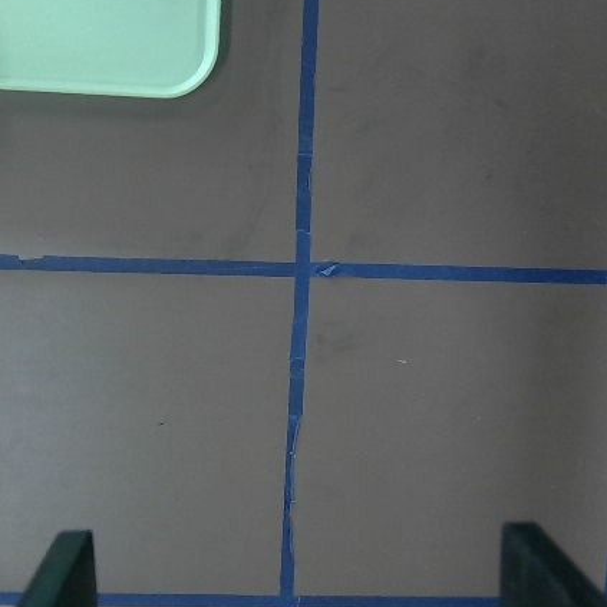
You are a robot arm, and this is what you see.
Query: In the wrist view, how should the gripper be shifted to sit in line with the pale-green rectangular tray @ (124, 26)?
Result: left: 0.091 m, up: 0.205 m
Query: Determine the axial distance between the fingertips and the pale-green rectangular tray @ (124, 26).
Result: about 0.286 m
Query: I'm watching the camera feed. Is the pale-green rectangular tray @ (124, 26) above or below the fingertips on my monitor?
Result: above
